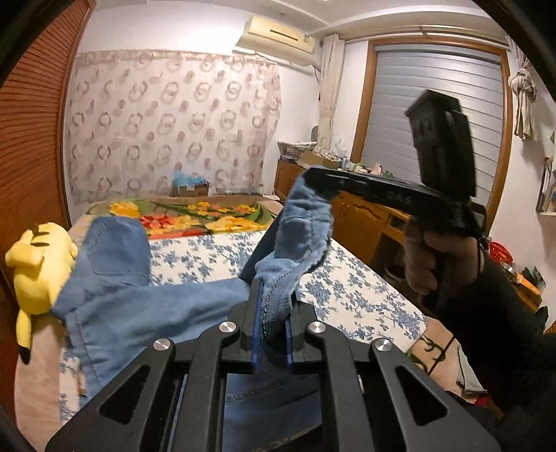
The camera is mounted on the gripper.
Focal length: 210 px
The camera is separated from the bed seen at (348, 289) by 1.4ft.
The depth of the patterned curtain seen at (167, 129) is 5.4ft.
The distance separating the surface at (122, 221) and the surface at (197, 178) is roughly 5.7ft.
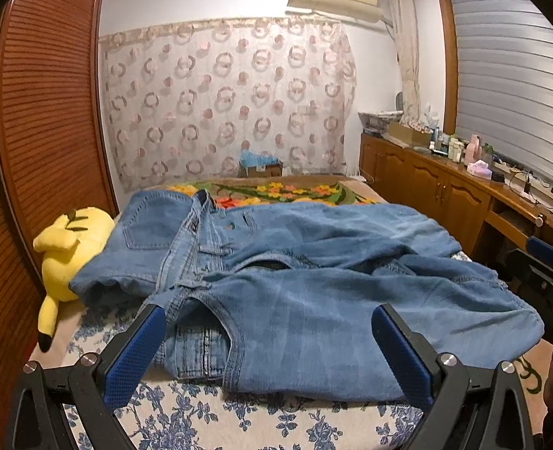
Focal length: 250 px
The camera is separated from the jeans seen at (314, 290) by 1.0ft.
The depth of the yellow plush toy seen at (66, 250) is 1.5ft.
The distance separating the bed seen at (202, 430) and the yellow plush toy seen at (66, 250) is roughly 1.8ft.
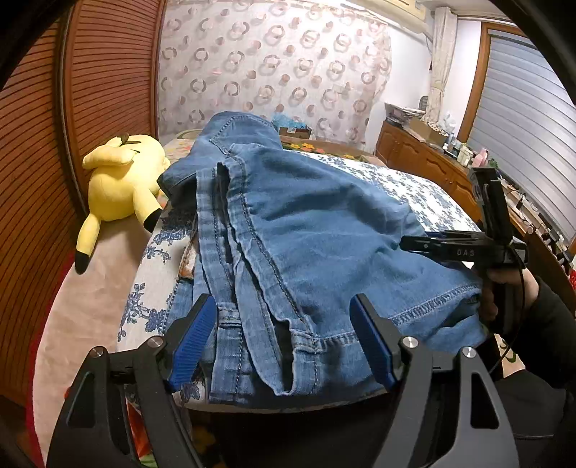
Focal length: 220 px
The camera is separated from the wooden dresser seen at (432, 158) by 4.5ft.
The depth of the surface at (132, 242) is 1.5ft.
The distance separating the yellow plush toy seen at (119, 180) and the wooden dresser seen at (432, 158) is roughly 6.2ft.
